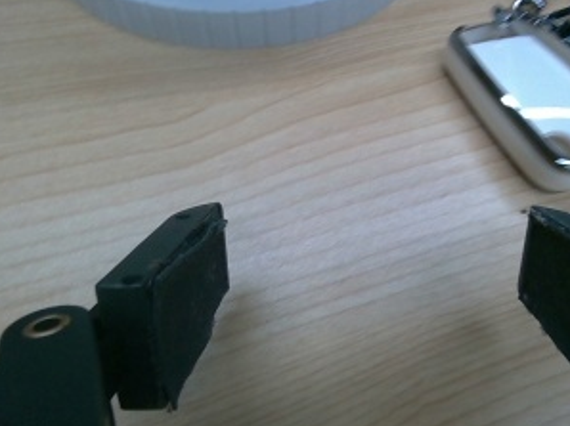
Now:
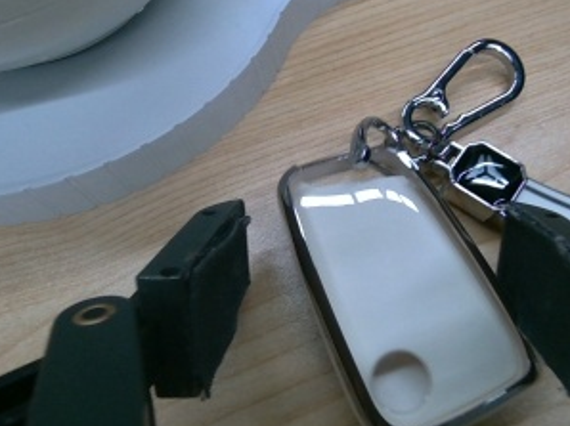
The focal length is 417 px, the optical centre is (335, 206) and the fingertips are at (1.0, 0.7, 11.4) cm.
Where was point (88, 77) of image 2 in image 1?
out of view
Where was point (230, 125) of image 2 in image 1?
[389, 1]
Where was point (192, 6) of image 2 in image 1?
out of view
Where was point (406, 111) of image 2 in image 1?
[517, 4]
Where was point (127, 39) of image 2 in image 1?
out of view
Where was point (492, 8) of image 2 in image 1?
out of view
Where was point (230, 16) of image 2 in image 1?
out of view
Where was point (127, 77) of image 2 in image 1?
out of view
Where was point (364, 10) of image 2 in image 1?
out of view
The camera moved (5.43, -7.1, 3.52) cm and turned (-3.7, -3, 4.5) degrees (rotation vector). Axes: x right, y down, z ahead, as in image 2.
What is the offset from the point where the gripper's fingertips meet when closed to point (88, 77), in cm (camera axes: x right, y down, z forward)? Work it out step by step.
Match in image 1: out of view, so can't triangulate
Estimated depth ≈ 12.1 cm
Right of the camera = (x − centre x) × depth ÷ focal length = (88 − 335) × 12.1 ÷ 417 = -7.2 cm
Down from the camera = (y − centre y) × depth ÷ focal length = (77 − 206) × 12.1 ÷ 417 = -3.7 cm
From the fingertips = (right, down, depth) − fingertips = (-7.2, -3.7, 12.1) − (1.0, 0.7, 11.4) = (-8.2, -4.4, 0.7) cm
Between the fingers? no
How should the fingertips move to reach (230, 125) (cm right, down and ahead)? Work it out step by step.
Match in image 1: (389, 1)
Lens distortion: small
Without the rotation = (389, 1) rotated by (3.7, 3, -4.5) degrees = (396, -40)
Disparity in x = 396 − 230 = 166 px
Pixels from centre = 396 − 335 = 61 px
Depth = (focal length × move right − pixels from centre × move ahead) ÷ disparity = (417 × 5.43 − 61 × 3.52) ÷ 166 = (2264.31 − 214.72) ÷ 166 = 2049.59 ÷ 166 = 12.3 cm
Right of the camera = (x − centre x) × depth ÷ focal length = (230 − 335) × 12.3 ÷ 417 = -3.1 cm
Down from the camera = (y − centre y) × depth ÷ focal length = (125 − 206) × 12.3 ÷ 417 = -2.4 cm
From the fingertips = (right, down, depth) − fingertips = (-3.1, -2.4, 12.3) − (1.0, 0.7, 11.4) = (-4.1, -3.1, 0.9) cm
Between the fingers? no
